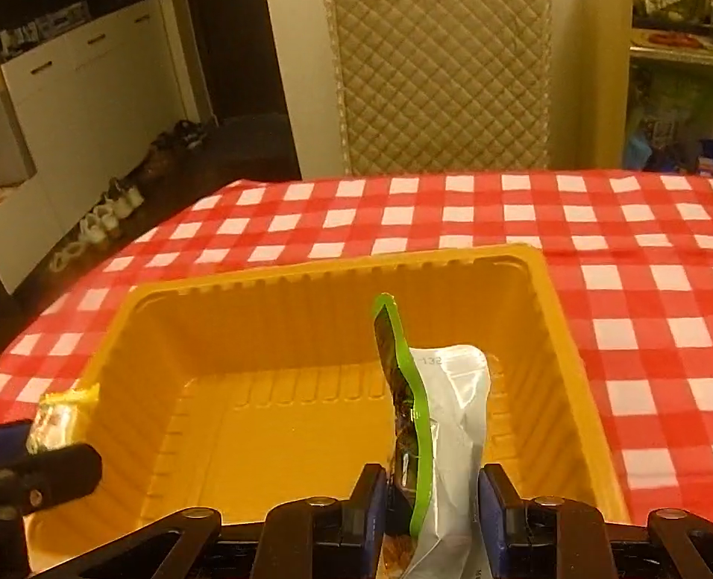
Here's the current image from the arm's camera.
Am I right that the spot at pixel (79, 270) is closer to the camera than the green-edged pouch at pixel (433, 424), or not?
Nope

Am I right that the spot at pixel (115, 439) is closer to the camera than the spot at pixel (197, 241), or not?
Yep

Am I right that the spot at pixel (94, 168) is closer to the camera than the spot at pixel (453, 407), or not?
Nope

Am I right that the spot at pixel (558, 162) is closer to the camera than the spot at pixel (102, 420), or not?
Nope

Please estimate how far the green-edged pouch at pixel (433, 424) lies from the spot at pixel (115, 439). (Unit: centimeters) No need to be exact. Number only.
24

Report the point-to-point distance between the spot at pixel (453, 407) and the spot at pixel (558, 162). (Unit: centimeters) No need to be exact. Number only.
127

